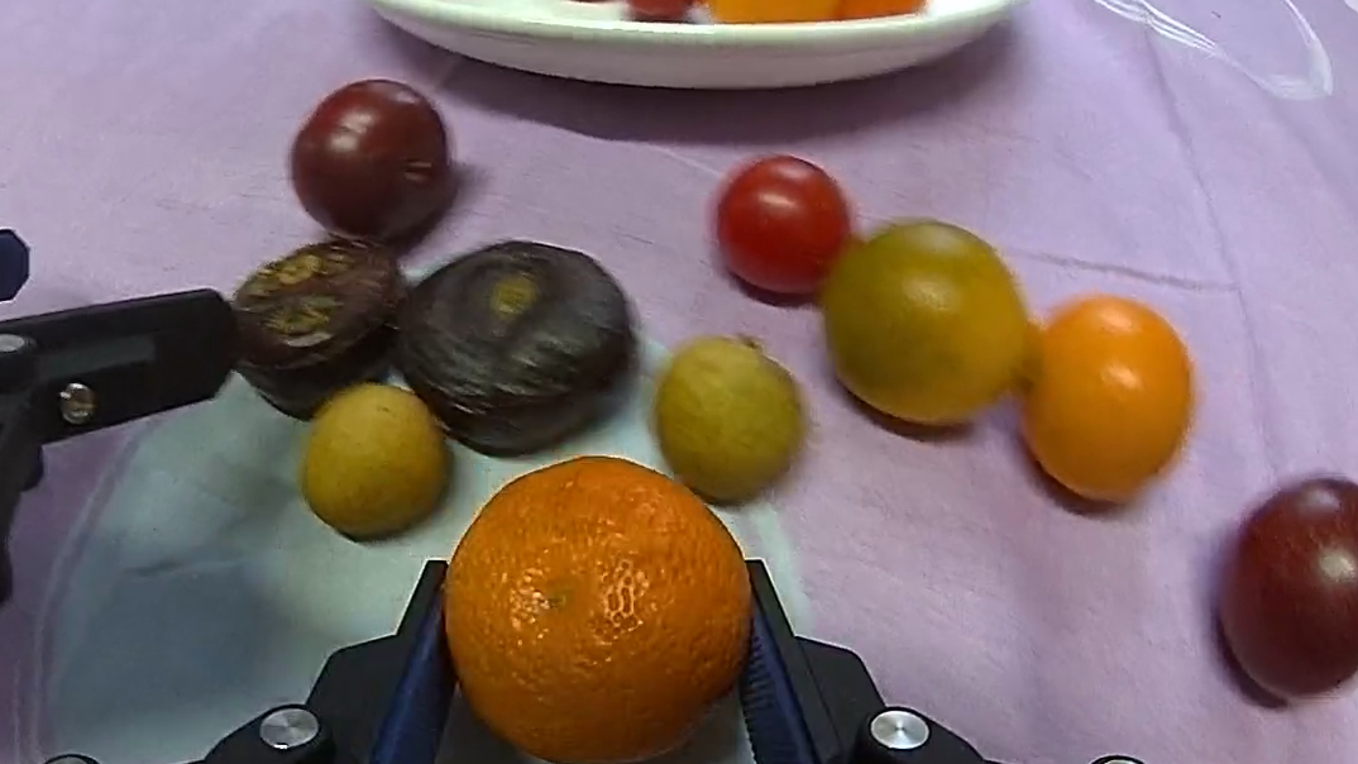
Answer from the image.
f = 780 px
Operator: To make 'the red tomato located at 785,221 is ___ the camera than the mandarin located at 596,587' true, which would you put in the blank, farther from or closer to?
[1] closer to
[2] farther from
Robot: 2
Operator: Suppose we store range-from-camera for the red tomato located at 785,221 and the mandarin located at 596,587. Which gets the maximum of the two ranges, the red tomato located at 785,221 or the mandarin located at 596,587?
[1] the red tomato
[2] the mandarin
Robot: 1
